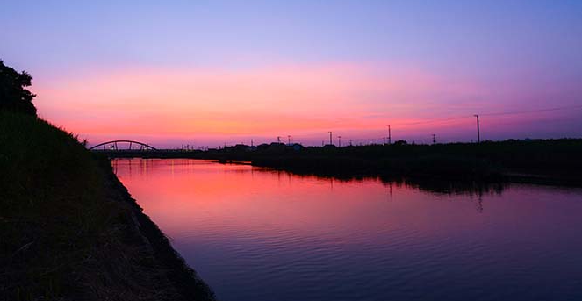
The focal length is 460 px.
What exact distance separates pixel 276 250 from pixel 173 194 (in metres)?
15.0

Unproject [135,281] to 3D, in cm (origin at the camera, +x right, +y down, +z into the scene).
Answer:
(-179, 151, 539)

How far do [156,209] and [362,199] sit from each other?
336 inches

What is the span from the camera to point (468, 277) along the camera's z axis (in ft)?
26.4

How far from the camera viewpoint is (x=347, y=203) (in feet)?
61.7

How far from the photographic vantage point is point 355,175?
36.0 metres

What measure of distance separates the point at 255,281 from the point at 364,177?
2640 centimetres

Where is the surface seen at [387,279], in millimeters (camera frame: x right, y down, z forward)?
(1678, 2240, 7967)

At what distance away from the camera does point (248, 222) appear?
46.9ft

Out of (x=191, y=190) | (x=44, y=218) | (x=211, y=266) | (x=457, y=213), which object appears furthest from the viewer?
(x=191, y=190)

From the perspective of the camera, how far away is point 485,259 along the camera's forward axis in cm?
927

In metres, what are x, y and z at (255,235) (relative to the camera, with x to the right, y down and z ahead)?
(-0.91, 2.22, 12.06)

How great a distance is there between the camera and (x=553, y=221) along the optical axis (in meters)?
13.5

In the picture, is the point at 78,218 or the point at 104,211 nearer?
the point at 78,218

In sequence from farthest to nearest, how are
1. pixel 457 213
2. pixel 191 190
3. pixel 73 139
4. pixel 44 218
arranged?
pixel 191 190
pixel 457 213
pixel 73 139
pixel 44 218

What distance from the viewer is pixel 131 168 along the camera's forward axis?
62.1m

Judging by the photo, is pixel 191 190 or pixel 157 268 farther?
pixel 191 190

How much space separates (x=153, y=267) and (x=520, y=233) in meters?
9.37

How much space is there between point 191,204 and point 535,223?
41.9 ft

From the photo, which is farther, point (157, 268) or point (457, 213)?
point (457, 213)

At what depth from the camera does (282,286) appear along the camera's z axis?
7.71 meters

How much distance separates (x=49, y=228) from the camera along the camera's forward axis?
4.83 metres

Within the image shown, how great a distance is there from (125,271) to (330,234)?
24.2ft
